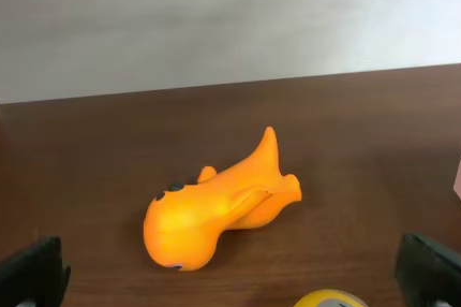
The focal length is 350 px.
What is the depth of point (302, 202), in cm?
34.8
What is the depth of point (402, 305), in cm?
24.6
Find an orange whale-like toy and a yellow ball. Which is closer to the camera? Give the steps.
Orange whale-like toy: pixel (237, 198), depth ≈ 28.2 cm
Yellow ball: pixel (327, 305), depth ≈ 19.4 cm
Comparison: 19.4 < 28.2
Closer to the camera: yellow ball
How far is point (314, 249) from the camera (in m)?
0.30
